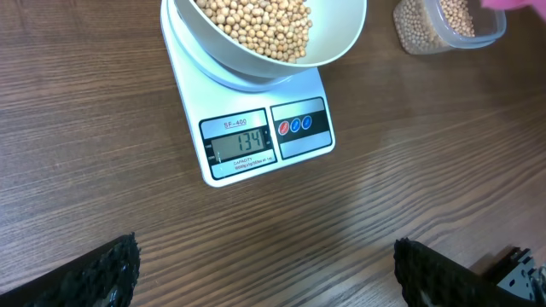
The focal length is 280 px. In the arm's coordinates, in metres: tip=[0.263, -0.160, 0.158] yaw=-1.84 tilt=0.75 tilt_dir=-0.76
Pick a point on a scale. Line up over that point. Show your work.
Scale: at (260, 120)
Where the gripper would land: (196, 223)
Offset right in the picture ≈ 0.052 m
Offset up in the picture ≈ 0.097 m
Picture right, in the arm's axes = (cos(yaw), sin(yaw)) = (cos(-1.84), sin(-1.84)) = (-0.266, -0.964)
Picture up, in the arm's axes = (-sin(yaw), cos(yaw)) = (0.964, -0.266)
Move = offset right * picture right + offset up * picture up = 0.052 * (-0.266, -0.964) + 0.097 * (0.964, -0.266) = (0.080, -0.076) m
Goal = tip + move = (0.263, -0.160) + (0.080, -0.076) = (0.343, -0.236) m
Distance to move = sqrt(0.080^2 + (-0.076)^2) = 0.110 m
Already lined up (within 0.02 m)? 0.110 >= 0.02, so no
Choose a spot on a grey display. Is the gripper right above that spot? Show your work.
Grey display: at (240, 144)
Where the gripper would land: (196, 223)
Offset right in the picture ≈ 0.033 m
Offset up in the picture ≈ 0.072 m
Picture right, in the arm's axes = (cos(yaw), sin(yaw)) = (cos(-1.84), sin(-1.84)) = (-0.266, -0.964)
Picture up, in the arm's axes = (-sin(yaw), cos(yaw)) = (0.964, -0.266)
Move = offset right * picture right + offset up * picture up = 0.033 * (-0.266, -0.964) + 0.072 * (0.964, -0.266) = (0.061, -0.051) m
Goal = tip + move = (0.263, -0.160) + (0.061, -0.051) = (0.324, -0.211) m
Distance to move = sqrt(0.061^2 + (-0.051)^2) = 0.080 m
Lined up (within 0.02 m)? 0.080 >= 0.02, so no
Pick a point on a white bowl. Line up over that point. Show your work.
White bowl: at (338, 15)
Where the gripper would land: (196, 223)
Offset right in the picture ≈ 0.106 m
Offset up in the picture ≈ 0.191 m
Picture right, in the arm's axes = (cos(yaw), sin(yaw)) = (cos(-1.84), sin(-1.84)) = (-0.266, -0.964)
Picture up, in the arm's axes = (-sin(yaw), cos(yaw)) = (0.964, -0.266)
Move = offset right * picture right + offset up * picture up = 0.106 * (-0.266, -0.964) + 0.191 * (0.964, -0.266) = (0.156, -0.153) m
Goal = tip + move = (0.263, -0.160) + (0.156, -0.153) = (0.419, -0.313) m
Distance to move = sqrt(0.156^2 + (-0.153)^2) = 0.219 m
Already lined up (within 0.02 m)? 0.219 >= 0.02, so no
